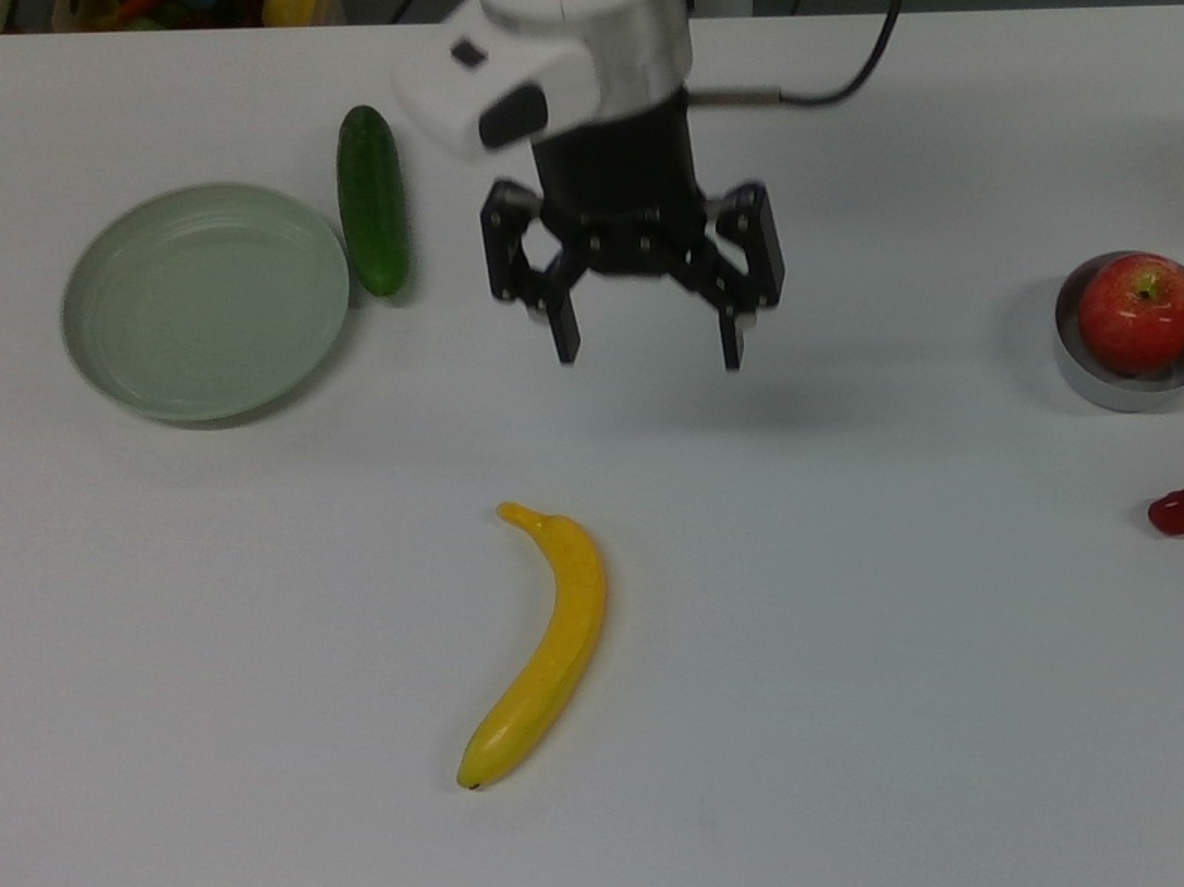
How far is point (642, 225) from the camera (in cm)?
65.1
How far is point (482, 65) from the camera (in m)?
0.551
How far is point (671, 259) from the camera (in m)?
0.658
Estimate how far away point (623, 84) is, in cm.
56.6
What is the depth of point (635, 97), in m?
0.572
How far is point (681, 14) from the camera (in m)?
0.573
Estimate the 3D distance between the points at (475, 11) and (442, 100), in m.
0.053
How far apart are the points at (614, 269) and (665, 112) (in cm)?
10.1
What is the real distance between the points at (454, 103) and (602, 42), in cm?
6.6
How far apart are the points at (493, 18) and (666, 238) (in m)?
0.137
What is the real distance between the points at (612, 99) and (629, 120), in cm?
2.5
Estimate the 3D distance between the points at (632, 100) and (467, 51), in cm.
7.1
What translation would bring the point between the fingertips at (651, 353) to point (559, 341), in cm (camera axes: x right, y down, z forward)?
-4.9, -0.5, -1.2
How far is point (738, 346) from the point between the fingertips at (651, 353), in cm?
5.3
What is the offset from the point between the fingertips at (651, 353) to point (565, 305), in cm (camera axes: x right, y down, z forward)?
-4.5, -2.4, -1.5
